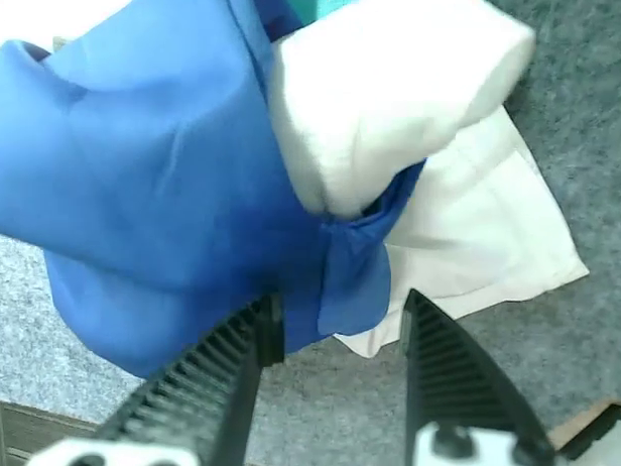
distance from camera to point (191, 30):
9.1 cm.
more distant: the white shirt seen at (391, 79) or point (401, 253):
Point (401, 253).
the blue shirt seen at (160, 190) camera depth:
9.5 cm.
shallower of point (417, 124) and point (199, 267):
Point (417, 124).
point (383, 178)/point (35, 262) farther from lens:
Point (35, 262).
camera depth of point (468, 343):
10.4 cm.
